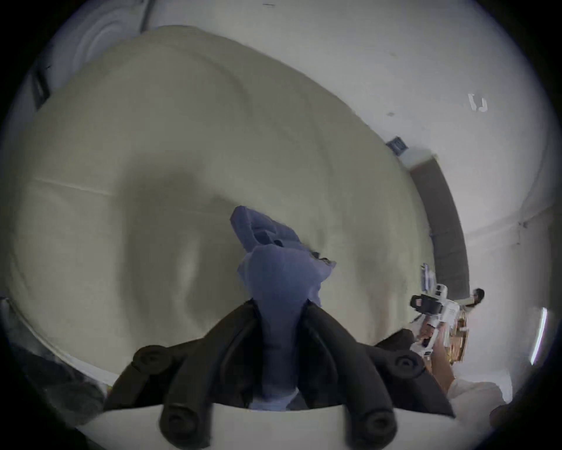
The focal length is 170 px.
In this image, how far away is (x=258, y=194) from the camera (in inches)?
10.16

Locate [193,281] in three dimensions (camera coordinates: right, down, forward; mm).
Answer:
(-106, 68, 176)

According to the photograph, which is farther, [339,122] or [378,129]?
[378,129]

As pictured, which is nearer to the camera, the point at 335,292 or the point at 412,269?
the point at 335,292

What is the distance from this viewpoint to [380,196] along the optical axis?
537mm

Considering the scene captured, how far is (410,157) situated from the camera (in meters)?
1.086

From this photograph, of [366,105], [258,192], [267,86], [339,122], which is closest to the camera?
[258,192]

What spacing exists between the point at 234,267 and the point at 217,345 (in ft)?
0.511

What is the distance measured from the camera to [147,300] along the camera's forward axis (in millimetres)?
139

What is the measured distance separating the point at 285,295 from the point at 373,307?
0.379 meters

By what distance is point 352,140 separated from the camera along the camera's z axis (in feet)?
1.853

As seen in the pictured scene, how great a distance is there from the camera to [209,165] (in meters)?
0.226

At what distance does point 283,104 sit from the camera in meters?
0.386

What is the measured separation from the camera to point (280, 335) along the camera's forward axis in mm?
80

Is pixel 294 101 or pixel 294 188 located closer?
pixel 294 188

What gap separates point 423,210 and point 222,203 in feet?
4.457

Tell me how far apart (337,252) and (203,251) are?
0.813 ft

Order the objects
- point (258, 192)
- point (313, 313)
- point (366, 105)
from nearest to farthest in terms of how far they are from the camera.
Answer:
1. point (313, 313)
2. point (258, 192)
3. point (366, 105)

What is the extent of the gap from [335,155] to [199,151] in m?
0.358

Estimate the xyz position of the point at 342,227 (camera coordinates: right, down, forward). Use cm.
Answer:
(13.4, 0.4, 34.9)

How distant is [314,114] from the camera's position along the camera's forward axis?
0.463 m

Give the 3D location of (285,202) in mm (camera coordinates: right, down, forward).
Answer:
(8, -40, 283)

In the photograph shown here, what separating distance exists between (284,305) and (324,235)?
238 mm
